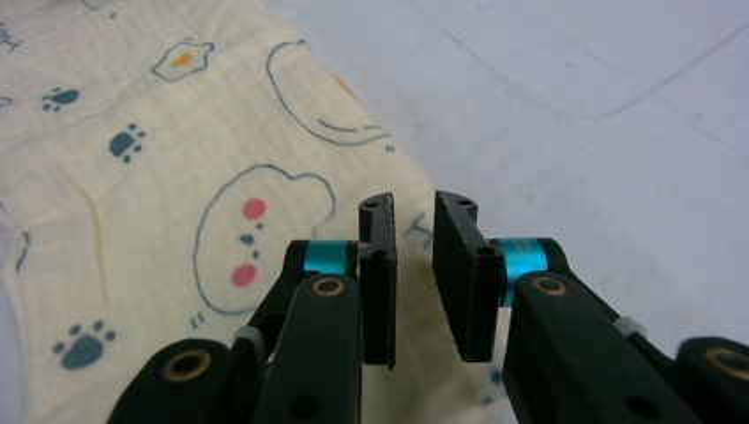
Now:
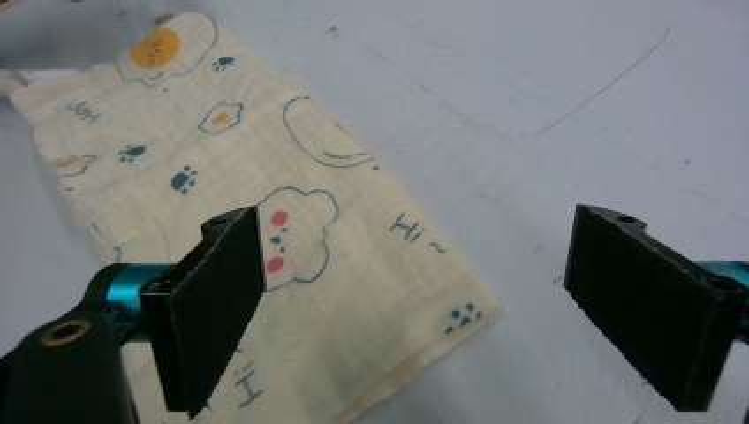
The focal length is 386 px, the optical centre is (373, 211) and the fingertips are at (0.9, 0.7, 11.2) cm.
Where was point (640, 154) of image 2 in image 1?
[747, 155]
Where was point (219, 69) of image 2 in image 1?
out of view
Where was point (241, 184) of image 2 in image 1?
[204, 155]
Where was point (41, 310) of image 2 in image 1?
out of view
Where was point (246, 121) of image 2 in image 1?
[216, 67]
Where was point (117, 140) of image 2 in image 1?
[42, 79]
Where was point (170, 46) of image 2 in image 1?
out of view
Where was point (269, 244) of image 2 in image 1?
[237, 244]
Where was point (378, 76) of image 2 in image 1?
[397, 21]
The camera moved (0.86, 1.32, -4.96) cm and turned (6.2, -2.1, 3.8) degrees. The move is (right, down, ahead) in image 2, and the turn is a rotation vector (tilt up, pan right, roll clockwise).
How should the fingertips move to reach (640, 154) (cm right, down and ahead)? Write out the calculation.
Match in image 1: (747, 155)
Lens distortion: small
Without the rotation = (747, 155) rotated by (-6.2, 2.1, -3.8) degrees = (767, 170)
Parallax in x = 767 - 640 = 127 px
Pixels from centre = 767 - 373 = 394 px
Depth = (focal length × move right - pixels from centre × move ahead) / parallax = (386 × 0.86 - 394 × (-4.96)) / 127 = (331.96 - (-1954.24)) / 127 = 2286.2 / 127 = 18.0 cm
Right of the camera ≈ 12.6 cm
Down from the camera ≈ -2.7 cm
Offset = (right, down, depth) - fingertips = (12.6, -2.7, 18.0) - (0.9, 0.7, 11.2) = (11.7, -3.4, 6.8) cm
Between the fingers? no
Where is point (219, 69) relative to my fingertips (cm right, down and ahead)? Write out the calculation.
Match in image 1: out of view, so can't triangulate
Depth ≈ 25.5 cm
Right of the camera = (x - centre x) × depth / focal length = (219 - 373) × 25.5 / 386 = -10.2 cm
Down from the camera = (y - centre y) × depth / focal length = (69 - 211) × 25.5 / 386 = -9.4 cm
Offset = (right, down, depth) - fingertips = (-10.2, -9.4, 25.5) - (0.9, 0.7, 11.2) = (-11.1, -10.1, 14.3) cm
Between the fingers? no
